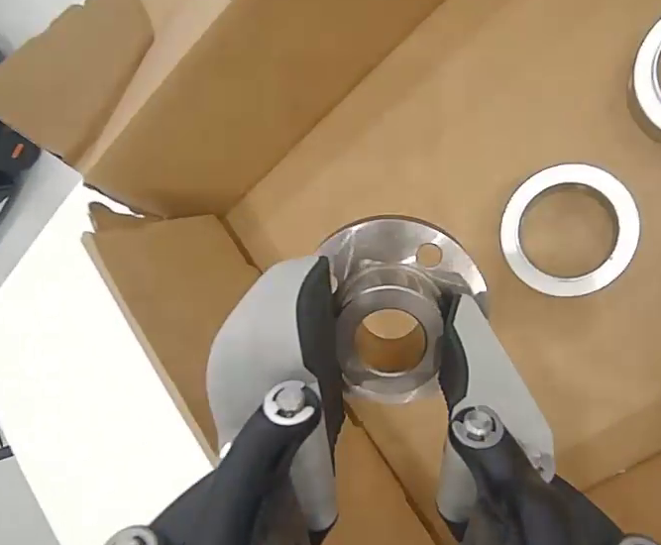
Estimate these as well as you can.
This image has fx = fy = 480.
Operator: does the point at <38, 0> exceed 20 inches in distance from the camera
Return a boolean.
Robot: True
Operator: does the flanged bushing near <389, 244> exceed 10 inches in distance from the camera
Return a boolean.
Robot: False
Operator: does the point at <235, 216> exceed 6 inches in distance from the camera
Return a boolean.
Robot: True
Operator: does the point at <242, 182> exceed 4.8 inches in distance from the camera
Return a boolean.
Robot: True
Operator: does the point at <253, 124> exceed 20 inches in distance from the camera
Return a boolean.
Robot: False
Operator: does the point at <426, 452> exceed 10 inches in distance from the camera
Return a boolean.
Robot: False
